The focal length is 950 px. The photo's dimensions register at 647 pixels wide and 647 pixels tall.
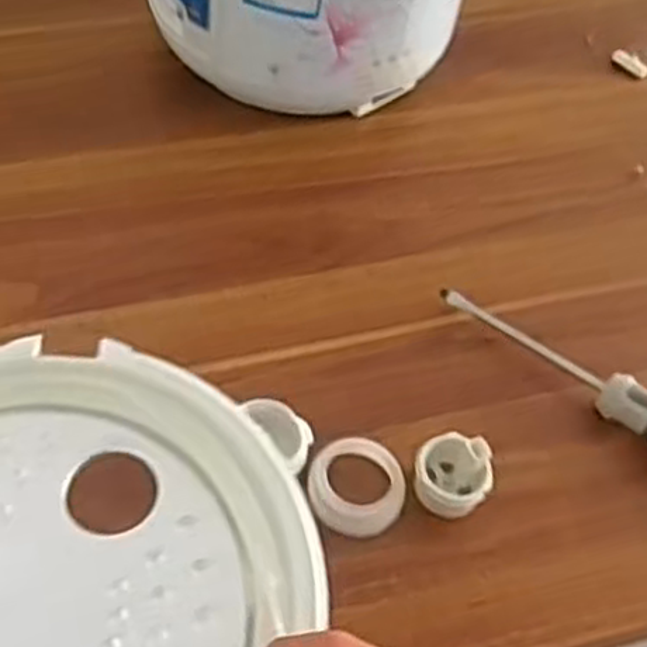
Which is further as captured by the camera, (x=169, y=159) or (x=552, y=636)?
(x=169, y=159)

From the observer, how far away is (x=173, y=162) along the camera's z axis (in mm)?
596

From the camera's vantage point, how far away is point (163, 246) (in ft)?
1.831

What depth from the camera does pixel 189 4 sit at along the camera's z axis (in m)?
0.555

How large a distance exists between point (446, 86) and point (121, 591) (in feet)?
1.463

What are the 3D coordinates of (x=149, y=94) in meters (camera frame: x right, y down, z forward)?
(-0.118, -0.155, 0.630)

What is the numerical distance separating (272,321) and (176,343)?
5.5 cm

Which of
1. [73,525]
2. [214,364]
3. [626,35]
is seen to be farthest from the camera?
[626,35]

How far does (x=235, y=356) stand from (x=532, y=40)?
36.7 centimetres

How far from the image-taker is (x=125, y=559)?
335mm

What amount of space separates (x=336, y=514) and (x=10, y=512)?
15.9 cm

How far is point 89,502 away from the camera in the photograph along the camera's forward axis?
0.349 metres

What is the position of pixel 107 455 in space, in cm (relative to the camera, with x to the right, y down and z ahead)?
(-8.2, 5.0, 36.1)

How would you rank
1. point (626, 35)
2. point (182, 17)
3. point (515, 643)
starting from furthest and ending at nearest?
1. point (626, 35)
2. point (182, 17)
3. point (515, 643)

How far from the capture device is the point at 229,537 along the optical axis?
1.114ft

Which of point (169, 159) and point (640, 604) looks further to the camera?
point (169, 159)

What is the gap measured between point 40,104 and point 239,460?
1.211 feet

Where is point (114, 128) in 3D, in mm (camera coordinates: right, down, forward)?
(-138, -128, 612)

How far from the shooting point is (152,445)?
0.361 meters

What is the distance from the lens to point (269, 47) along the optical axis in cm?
55.3

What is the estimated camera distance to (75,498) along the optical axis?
0.350 metres

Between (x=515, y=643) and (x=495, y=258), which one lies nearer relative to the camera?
(x=515, y=643)

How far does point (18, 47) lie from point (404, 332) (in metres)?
0.346
